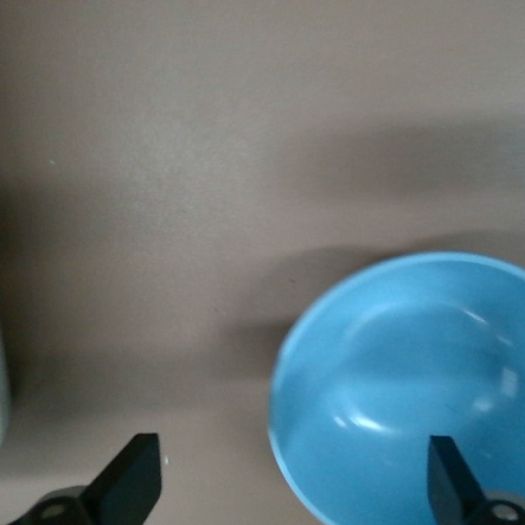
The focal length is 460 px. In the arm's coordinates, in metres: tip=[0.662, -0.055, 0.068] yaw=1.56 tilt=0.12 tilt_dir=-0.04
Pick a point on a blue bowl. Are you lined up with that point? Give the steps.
Blue bowl: at (440, 399)
Going straight down, the gripper lands at: (299, 409)
Gap right in the image: about 0.067 m
Gap up in the image: about -0.004 m
Image right, in the arm's axes = (cos(yaw), sin(yaw)) = (cos(1.56), sin(1.56)) = (0.011, 1.000)
Image up, in the arm's axes = (-sin(yaw), cos(yaw)) = (-1.000, 0.011)
Move = gap right * image right + gap up * image up = 0.067 * (0.011, 1.000) + (-0.004) * (-1.000, 0.011) = (0.005, 0.067) m
Target = tip + move = (0.662, -0.055) + (0.005, 0.067) = (0.667, 0.012) m
Distance to move = sqrt(0.005^2 + 0.067^2) = 0.067 m
Lined up (within 0.02 m)? 0.067 >= 0.02, so no
